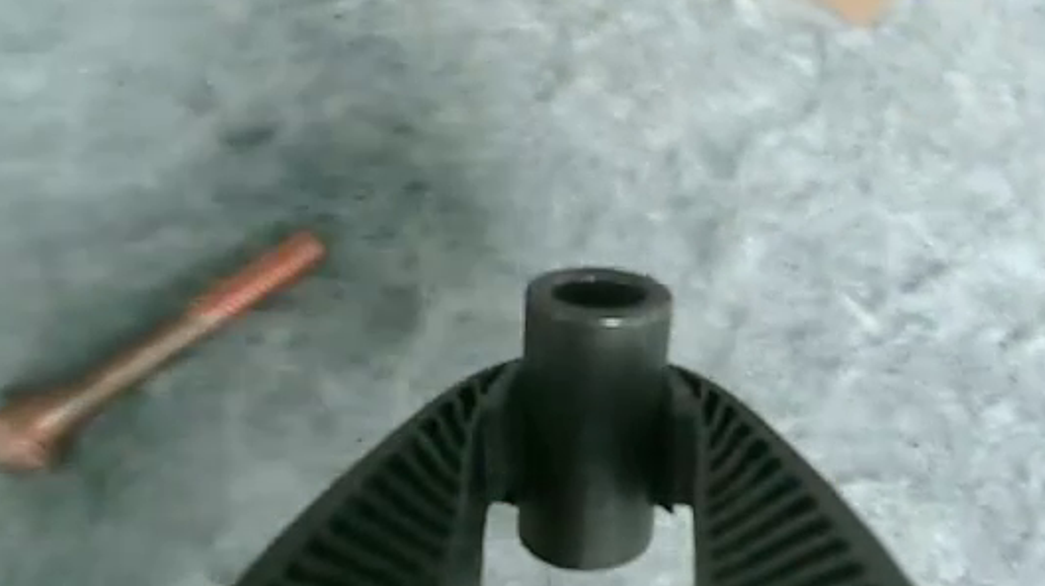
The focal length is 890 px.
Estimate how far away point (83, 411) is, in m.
0.184
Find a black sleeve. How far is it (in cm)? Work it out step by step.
Position in the image: (595, 401)
Endpoints: (589, 269), (589, 569)
Size in pixels = 569 − 269 = 300 px
Physical size ≈ 4.0 cm
Depth = focal length × physical size ÷ size in pixels = 890 × 4.0 ÷ 300 = 11.9 cm
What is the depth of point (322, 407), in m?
0.196
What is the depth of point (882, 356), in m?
0.218
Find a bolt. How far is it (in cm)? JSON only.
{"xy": [151, 348], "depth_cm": 19.0}
